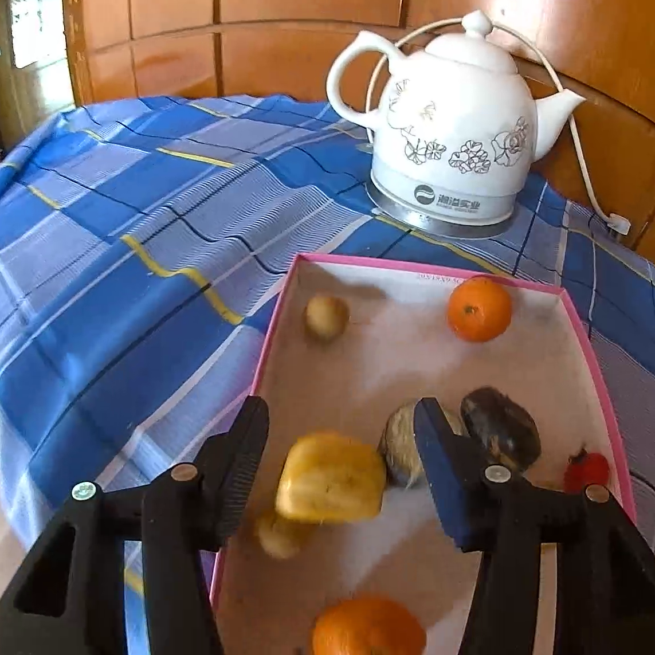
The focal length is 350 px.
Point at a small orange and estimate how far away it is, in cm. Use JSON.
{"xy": [477, 308], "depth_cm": 18.7}
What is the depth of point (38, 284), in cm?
22.0
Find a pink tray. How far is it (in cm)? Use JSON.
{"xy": [591, 368], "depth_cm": 16.7}
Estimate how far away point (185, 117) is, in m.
0.482
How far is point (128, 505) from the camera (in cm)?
6.4
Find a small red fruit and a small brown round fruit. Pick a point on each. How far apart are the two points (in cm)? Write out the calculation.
Small red fruit: pixel (586, 471), depth ≈ 13.1 cm
Small brown round fruit: pixel (325, 317), depth ≈ 19.0 cm
Difference across the image ≈ 15.1 cm
Depth difference = 19.0 − 13.1 = 5.9 cm
Distance = √(difference across the image² + depth difference²) = √(15.1² + 5.9²) = 16.2 cm
